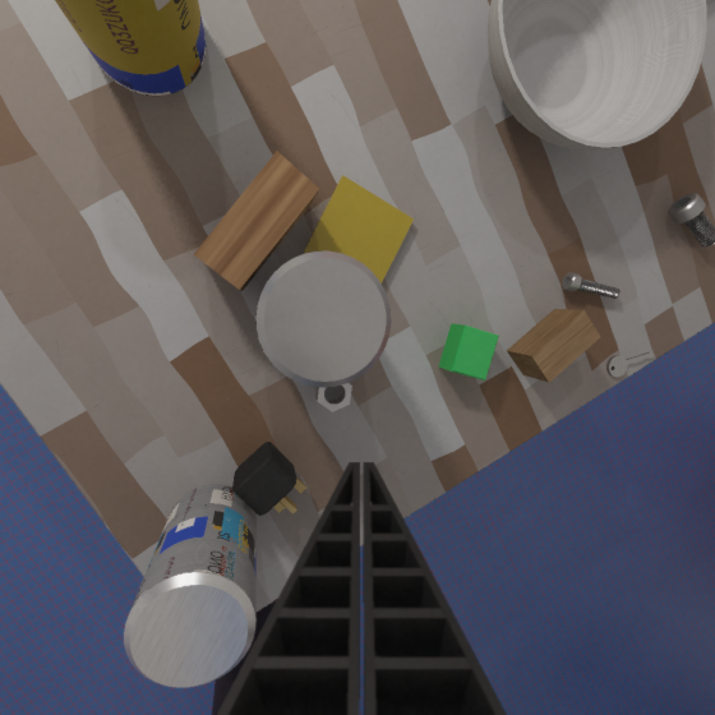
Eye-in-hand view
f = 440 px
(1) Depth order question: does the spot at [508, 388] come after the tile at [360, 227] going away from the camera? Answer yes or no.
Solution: Yes
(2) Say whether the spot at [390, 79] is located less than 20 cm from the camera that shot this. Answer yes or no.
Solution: No
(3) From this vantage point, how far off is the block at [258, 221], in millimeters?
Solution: 275 mm
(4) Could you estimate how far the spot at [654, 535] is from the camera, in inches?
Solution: 50.9 in
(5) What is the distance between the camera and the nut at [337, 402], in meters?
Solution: 0.346 m
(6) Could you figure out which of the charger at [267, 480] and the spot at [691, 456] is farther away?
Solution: The spot at [691, 456]
